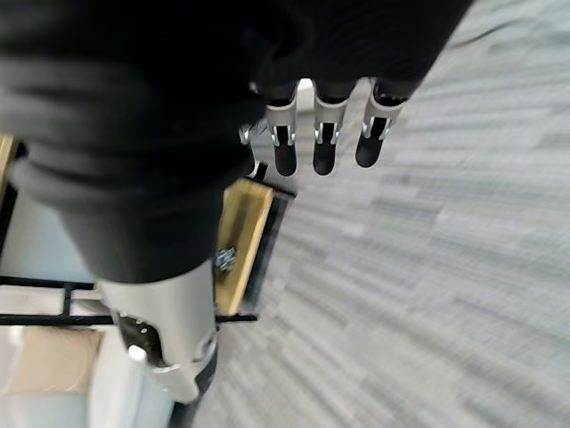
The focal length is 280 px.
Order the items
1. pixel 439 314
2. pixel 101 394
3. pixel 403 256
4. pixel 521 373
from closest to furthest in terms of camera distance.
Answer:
pixel 521 373
pixel 439 314
pixel 403 256
pixel 101 394

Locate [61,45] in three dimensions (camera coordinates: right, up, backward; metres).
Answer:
(-0.030, 0.026, -0.039)

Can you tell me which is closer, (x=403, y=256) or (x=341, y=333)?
(x=403, y=256)

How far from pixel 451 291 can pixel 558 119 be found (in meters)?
0.40

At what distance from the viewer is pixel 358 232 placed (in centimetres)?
84.4

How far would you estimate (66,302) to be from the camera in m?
0.81

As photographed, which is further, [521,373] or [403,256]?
[403,256]

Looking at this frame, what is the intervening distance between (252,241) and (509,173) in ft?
2.56

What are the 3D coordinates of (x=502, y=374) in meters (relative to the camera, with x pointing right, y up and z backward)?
(0.430, -0.271, -0.525)

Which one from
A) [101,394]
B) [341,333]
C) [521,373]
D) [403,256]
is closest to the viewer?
[521,373]

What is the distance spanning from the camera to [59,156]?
5.3 centimetres

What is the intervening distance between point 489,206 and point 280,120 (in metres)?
0.66

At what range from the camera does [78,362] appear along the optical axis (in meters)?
1.31

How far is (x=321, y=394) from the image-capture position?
2.684 ft

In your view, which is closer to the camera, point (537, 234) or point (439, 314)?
point (537, 234)

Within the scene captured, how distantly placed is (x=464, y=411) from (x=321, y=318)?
1.328 feet

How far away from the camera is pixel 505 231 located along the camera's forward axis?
0.57 meters

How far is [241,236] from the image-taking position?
3.739 ft

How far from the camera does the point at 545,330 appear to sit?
1.619 ft

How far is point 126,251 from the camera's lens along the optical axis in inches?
2.45

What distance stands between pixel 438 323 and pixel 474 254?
169 mm

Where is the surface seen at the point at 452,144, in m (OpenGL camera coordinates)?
(0.439, 0.208, -0.688)

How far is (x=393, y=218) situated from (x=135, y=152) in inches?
31.43
